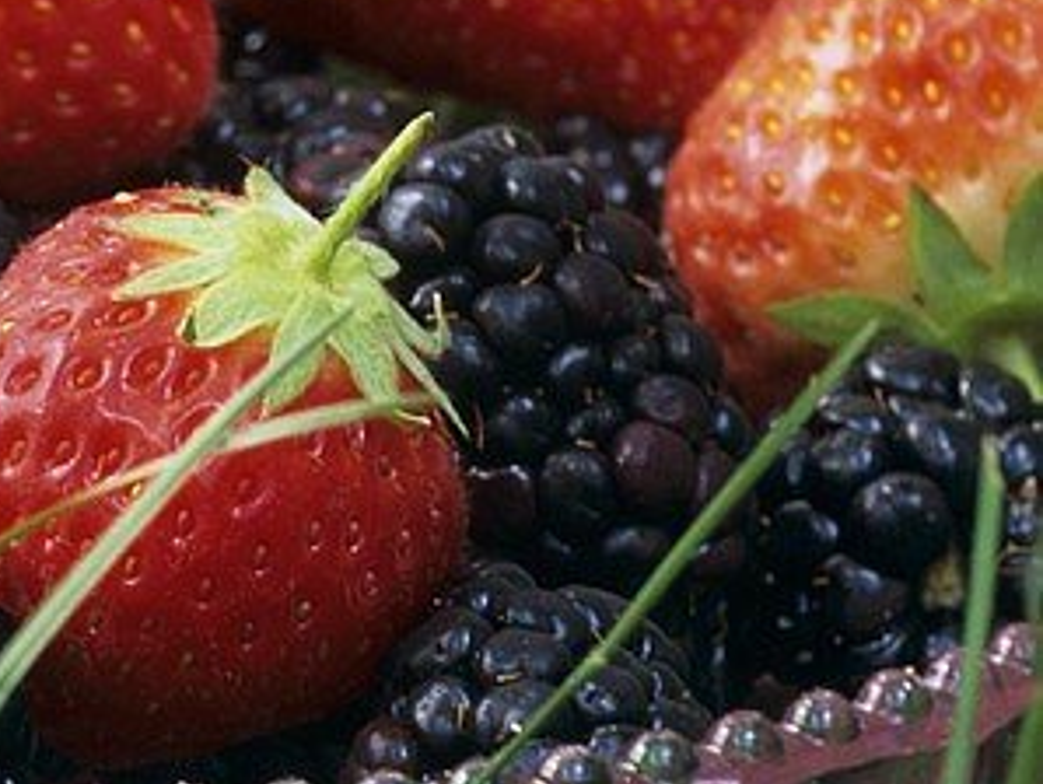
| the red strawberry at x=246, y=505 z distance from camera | 399 mm |
